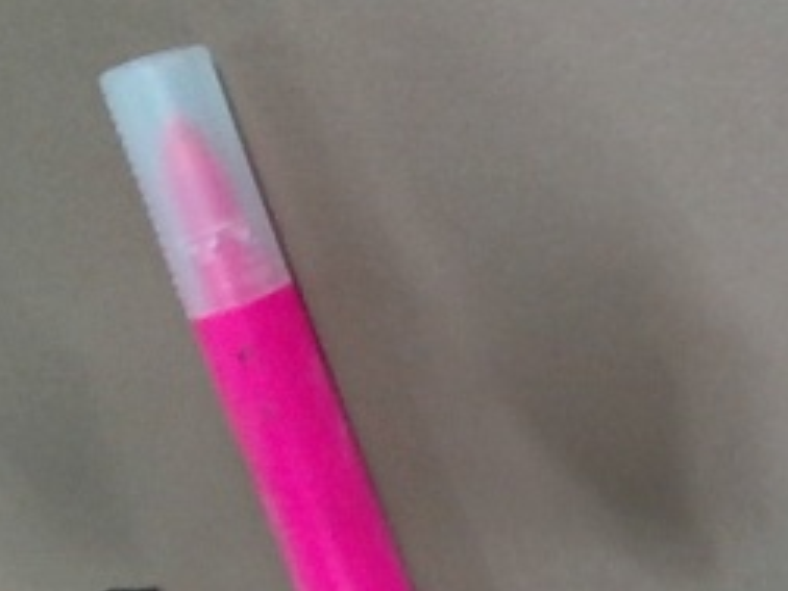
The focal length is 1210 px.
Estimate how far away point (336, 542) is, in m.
0.17
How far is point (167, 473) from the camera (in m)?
0.18
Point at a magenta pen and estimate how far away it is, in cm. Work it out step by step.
Position in the image: (311, 492)
Opposite edges: (267, 513), (366, 475)
Size in the image = √((366 - 267)² + (513 - 475)²) = 106 px
Real size ≈ 1.4 cm
Distance = focal length · real size / size in the image = 1210 · 1.4 / 106 = 16.0 cm
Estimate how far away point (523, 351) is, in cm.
17.4
